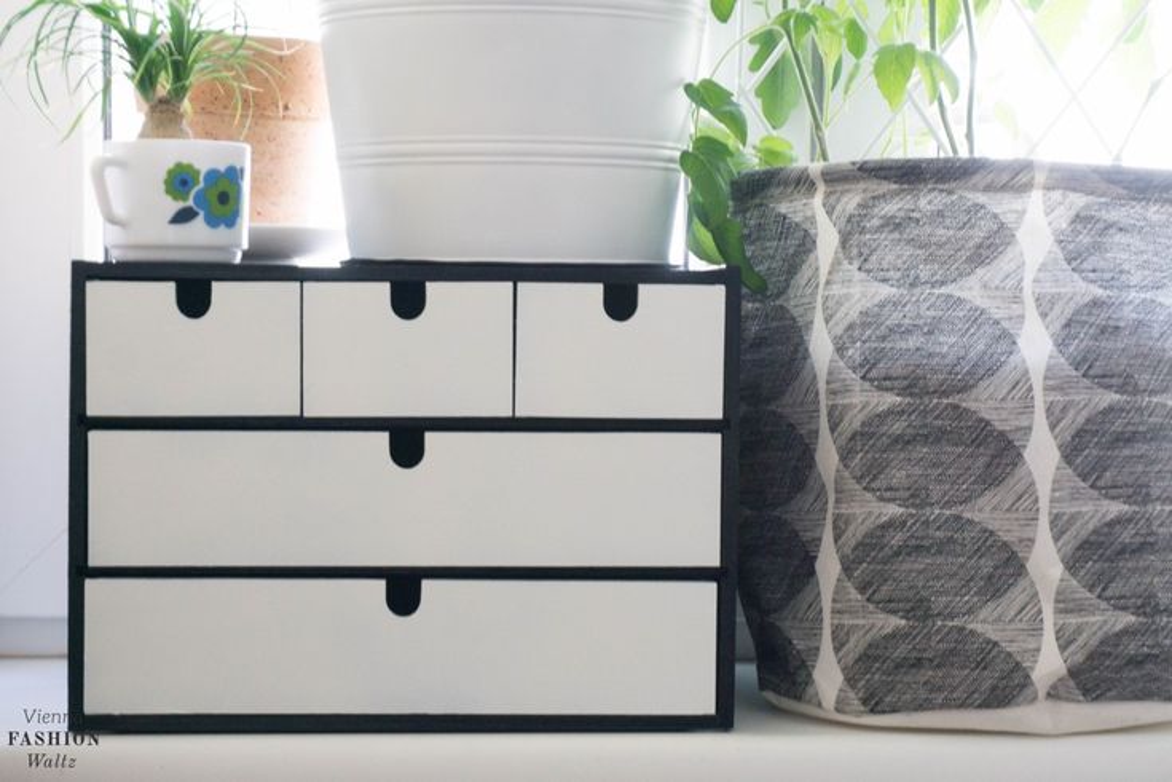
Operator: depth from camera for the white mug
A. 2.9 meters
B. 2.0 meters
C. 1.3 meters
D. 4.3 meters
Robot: C.
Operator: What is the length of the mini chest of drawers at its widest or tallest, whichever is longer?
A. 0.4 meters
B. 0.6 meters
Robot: A.
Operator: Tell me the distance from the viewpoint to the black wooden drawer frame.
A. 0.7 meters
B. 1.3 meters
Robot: B.
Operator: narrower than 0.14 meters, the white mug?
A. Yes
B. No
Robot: A.
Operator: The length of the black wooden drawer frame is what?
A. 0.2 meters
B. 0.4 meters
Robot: B.
